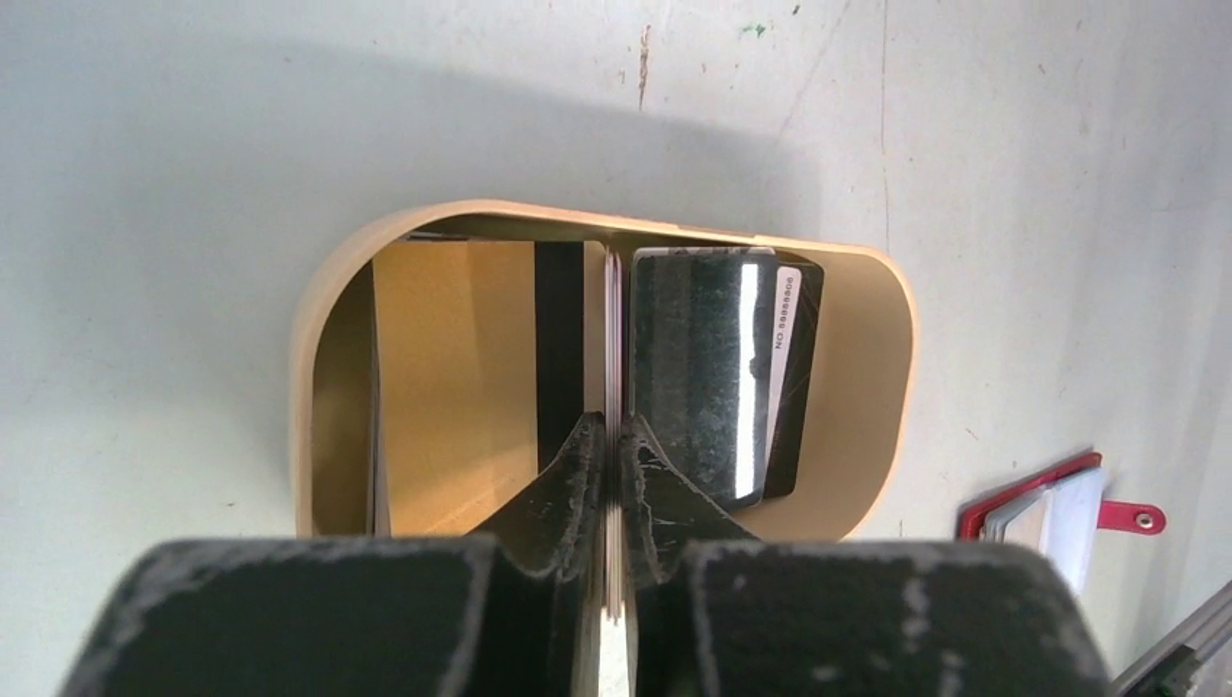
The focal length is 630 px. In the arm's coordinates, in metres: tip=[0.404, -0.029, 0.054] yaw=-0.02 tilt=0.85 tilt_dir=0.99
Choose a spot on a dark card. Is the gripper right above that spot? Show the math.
Dark card: at (718, 371)
Spot straight below the gripper: (535, 386)
Offset right in the picture ≈ 0.039 m
Offset up in the picture ≈ 0.007 m
Picture right, in the arm's axes = (cos(yaw), sin(yaw)) = (cos(-0.02), sin(-0.02)) = (1.000, -0.020)
Picture up, in the arm's axes = (-sin(yaw), cos(yaw)) = (0.020, 1.000)
Move = offset right * picture right + offset up * picture up = 0.039 * (1.000, -0.020) + 0.007 * (0.020, 1.000) = (0.039, 0.006) m
Goal = tip + move = (0.404, -0.029) + (0.039, 0.006) = (0.443, -0.023) m
Length of the move = sqrt(0.039^2 + 0.006^2) = 0.039 m
Lined up (within 0.02 m)? 0.039 >= 0.02, so no
